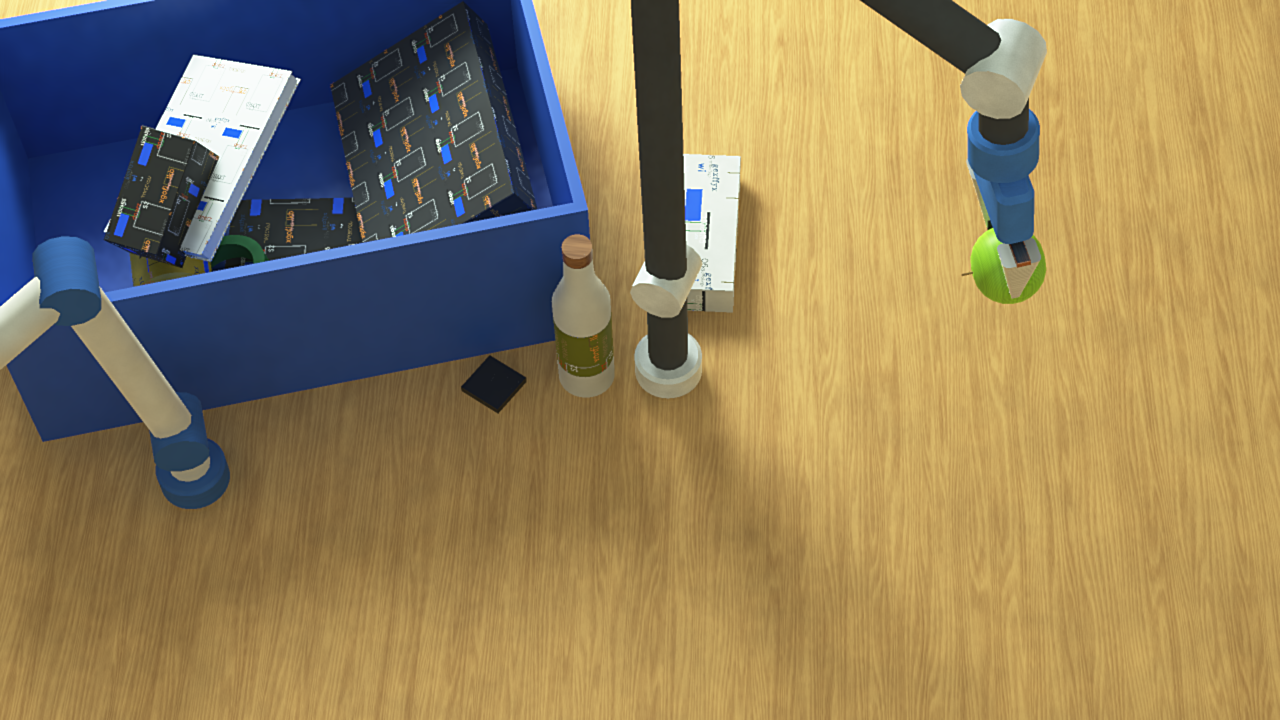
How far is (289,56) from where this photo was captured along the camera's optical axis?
2.526 metres

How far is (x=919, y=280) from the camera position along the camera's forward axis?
245.1 centimetres

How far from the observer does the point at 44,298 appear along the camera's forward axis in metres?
1.975

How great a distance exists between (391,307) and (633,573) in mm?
371

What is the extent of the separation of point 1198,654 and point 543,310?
29.78 inches

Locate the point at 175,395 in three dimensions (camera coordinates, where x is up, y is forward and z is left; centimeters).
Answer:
(-3.5, 219.5, 45.7)

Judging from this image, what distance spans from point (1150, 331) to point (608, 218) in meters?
0.609

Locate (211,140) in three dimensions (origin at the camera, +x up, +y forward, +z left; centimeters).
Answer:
(23.2, 235.5, 45.3)

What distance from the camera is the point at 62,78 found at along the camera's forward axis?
8.119 feet

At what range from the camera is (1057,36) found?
2.640m

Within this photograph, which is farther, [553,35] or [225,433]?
[553,35]

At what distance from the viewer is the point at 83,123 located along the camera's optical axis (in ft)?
8.339

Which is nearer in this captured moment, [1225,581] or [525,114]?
[1225,581]

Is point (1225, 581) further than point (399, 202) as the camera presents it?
No

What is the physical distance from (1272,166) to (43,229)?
4.563 ft

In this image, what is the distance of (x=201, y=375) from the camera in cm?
232.6

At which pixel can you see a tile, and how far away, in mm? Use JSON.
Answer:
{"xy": [493, 384], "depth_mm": 2378}

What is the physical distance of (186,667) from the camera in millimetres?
2213
